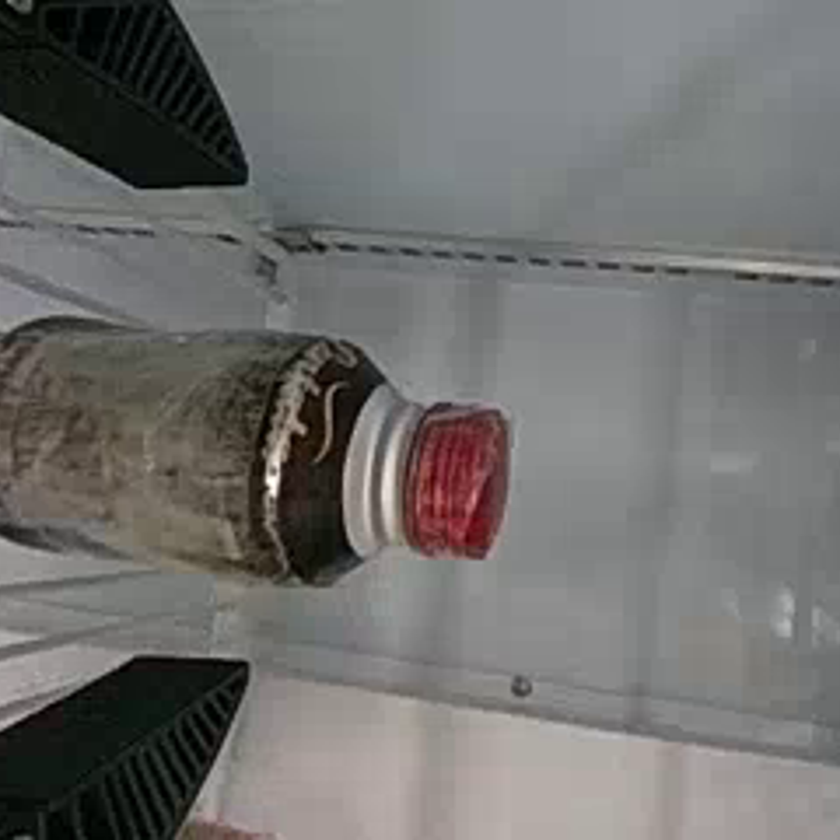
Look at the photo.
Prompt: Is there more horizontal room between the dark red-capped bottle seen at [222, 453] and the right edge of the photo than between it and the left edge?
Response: yes

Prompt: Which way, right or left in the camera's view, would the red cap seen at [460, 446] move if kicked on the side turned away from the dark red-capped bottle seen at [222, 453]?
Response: left

